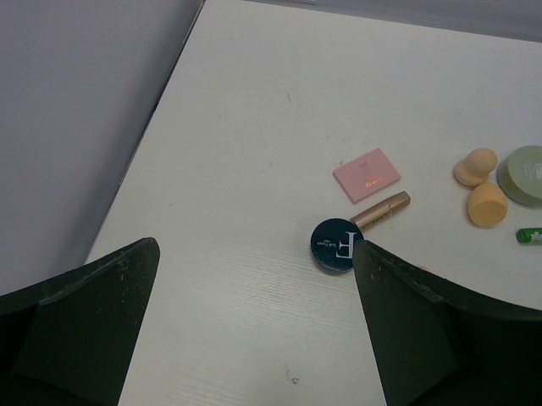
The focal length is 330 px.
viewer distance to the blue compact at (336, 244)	0.383 meters.
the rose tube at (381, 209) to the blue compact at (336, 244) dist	0.074 meters.
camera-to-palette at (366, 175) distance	0.433 meters.
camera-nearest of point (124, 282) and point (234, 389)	Point (124, 282).
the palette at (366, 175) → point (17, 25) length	0.401 meters.
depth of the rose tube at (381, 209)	0.403 meters.
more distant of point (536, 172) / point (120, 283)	Point (536, 172).
